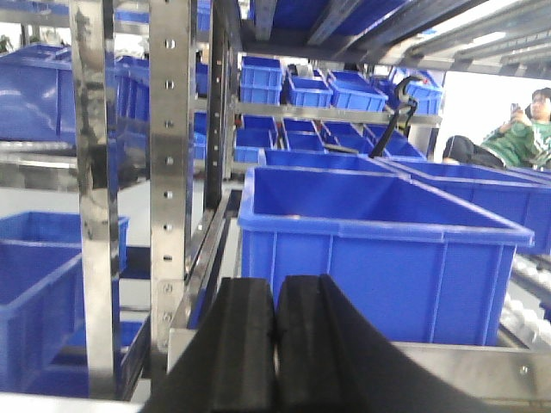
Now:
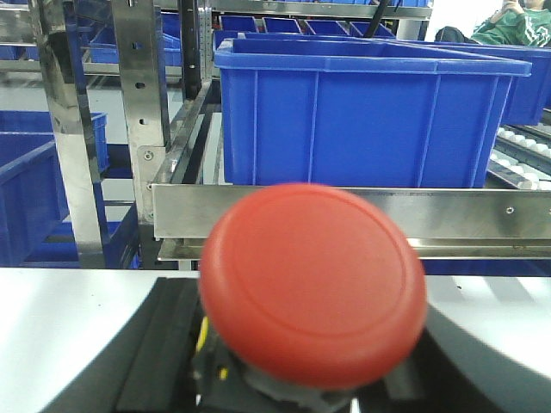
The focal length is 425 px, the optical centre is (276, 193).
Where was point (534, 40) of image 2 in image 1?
[543, 150]
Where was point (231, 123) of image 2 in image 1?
[250, 277]
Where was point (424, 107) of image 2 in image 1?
[433, 268]
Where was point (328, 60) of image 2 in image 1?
[342, 225]
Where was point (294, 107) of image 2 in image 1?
[310, 263]
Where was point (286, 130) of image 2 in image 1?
hidden
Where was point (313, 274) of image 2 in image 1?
out of view
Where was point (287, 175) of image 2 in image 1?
hidden
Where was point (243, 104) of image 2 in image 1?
[262, 258]
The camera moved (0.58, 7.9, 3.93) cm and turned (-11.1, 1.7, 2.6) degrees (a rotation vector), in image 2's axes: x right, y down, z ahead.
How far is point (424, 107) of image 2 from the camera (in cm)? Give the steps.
In image 1: (433, 268)
Lens distortion: small
Corrected for the turn = (433, 268) rotated by (11.1, -1.7, -2.6) degrees = (418, 178)
Disparity in y = 178 - 107 = 71 px
Pixels from centre = 178 - 193 = -15 px
Depth = (focal length · move down - pixels from centre · move ahead) / disparity = (425 · 7.9 - (-15) · 3.93) / 71 = (3357.5 - (-58.95)) / 71 = 3416.45 / 71 = 48.1 cm
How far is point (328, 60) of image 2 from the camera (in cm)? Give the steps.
In image 1: (342, 225)
Lens distortion: small
Corrected for the turn = (342, 225) rotated by (11.1, -1.7, -2.6) degrees = (329, 140)
Disparity in y = 140 - 60 = 80 px
Pixels from centre = 140 - 193 = -53 px
Depth = (focal length · move down - pixels from centre · move ahead) / disparity = (425 · 7.9 - (-53) · 3.93) / 80 = (3357.5 - (-208.29)) / 80 = 3565.79 / 80 = 44.6 cm
